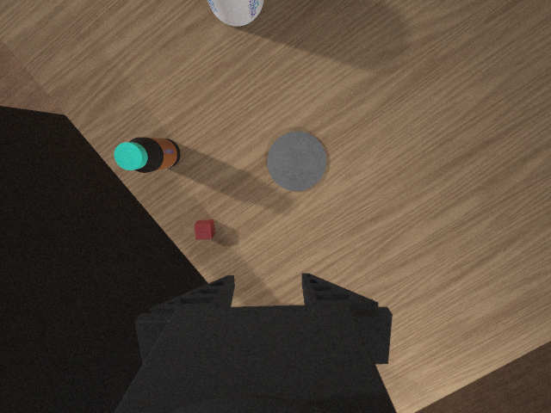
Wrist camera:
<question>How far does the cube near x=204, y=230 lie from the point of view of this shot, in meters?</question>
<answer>0.392 m</answer>
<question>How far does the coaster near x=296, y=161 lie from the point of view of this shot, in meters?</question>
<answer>0.391 m</answer>
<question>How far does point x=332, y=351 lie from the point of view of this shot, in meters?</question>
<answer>0.078 m</answer>
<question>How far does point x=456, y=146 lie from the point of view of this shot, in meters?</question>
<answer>0.395 m</answer>
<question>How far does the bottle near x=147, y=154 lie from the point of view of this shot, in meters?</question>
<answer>0.298 m</answer>
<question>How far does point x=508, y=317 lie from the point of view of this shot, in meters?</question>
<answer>0.468 m</answer>
